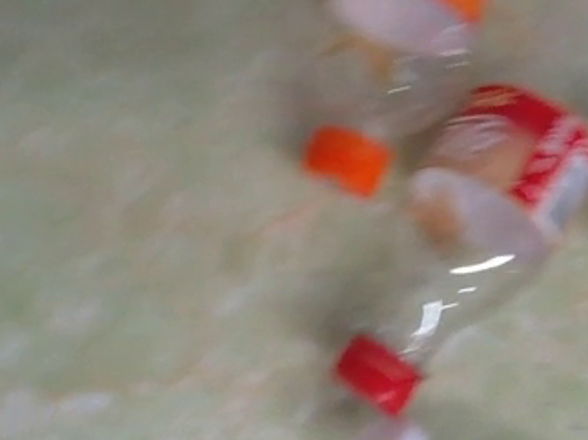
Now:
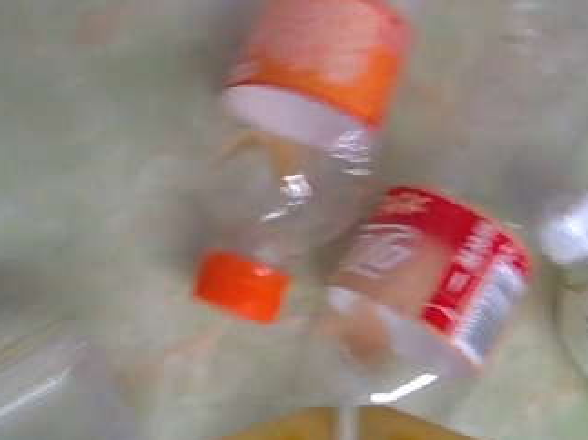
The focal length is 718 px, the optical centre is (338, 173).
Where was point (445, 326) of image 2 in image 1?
[530, 202]
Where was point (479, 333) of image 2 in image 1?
[560, 212]
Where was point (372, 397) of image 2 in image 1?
[444, 280]
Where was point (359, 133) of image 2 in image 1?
[460, 28]
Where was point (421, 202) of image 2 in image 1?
[510, 96]
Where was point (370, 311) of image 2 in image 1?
[461, 189]
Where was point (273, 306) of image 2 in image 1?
[373, 181]
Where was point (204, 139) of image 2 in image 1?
[307, 36]
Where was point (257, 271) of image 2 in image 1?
[364, 145]
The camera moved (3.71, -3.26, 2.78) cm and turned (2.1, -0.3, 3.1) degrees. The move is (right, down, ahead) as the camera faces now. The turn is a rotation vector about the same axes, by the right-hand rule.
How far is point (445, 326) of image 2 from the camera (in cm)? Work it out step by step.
Same point in image 1: (530, 202)
Lens distortion: small
With the camera's turn undone = (530, 202) rotated by (-2.1, 0.3, -3.1) degrees = (536, 218)
Disparity in y = 218 − 326 = -108 px
Pixels from centre = 218 − 173 = 45 px
Depth = (focal length × move down − pixels from centre × move ahead) / disparity = (718 × (-3.26) − 45 × 2.78) / (-108) = (-2340.68 − 125.1) / (-108) = -2465.78 / (-108) = 22.8 cm
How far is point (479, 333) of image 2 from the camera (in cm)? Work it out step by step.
Same point in image 1: (560, 212)
Lens distortion: small
With the camera's turn undone = (560, 212) rotated by (-2.1, 0.3, -3.1) degrees = (567, 226)
Disparity in y = 226 − 333 = -107 px
Pixels from centre = 226 − 173 = 53 px
Depth = (focal length × move down − pixels from centre × move ahead) / disparity = (718 × (-3.26) − 53 × 2.78) / (-107) = (-2340.68 − 147.34) / (-107) = -2488.02 / (-107) = 23.3 cm
